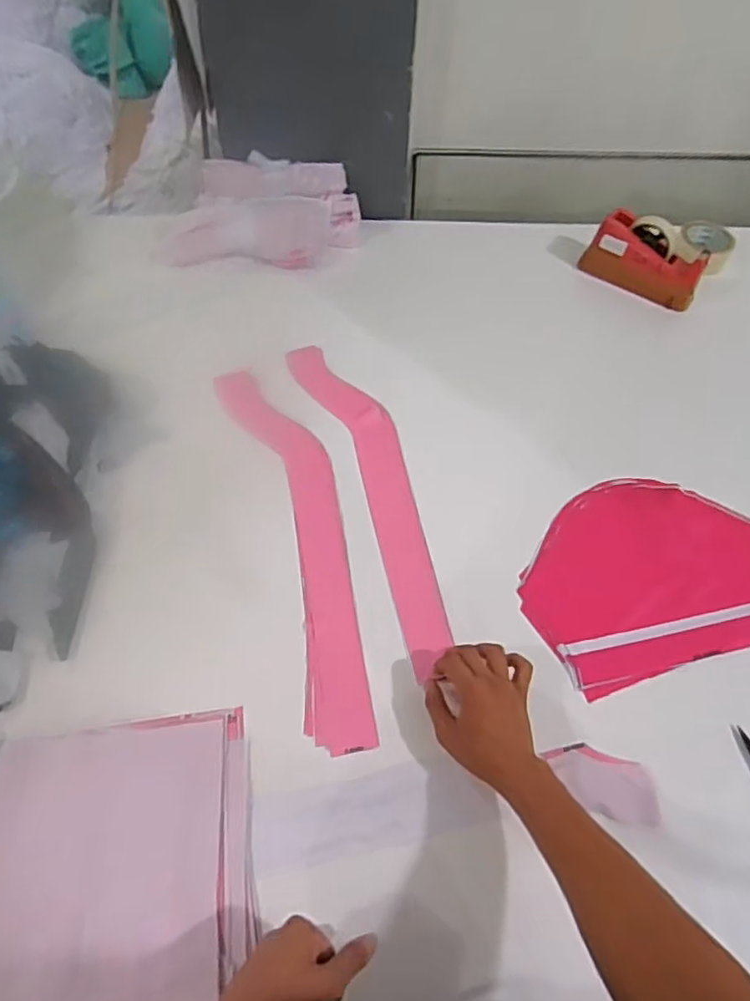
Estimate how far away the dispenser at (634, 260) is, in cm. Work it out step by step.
Opposite edges: (593, 236), (699, 284)
True size ≈ 20.0 cm
Size in the image = √((699 - 593)² + (284 - 236)²) = 116 px
Focal length ≈ 610 px
Depth = focal length · true size / size in the image = 610 · 20.0 / 116 = 105.2 cm
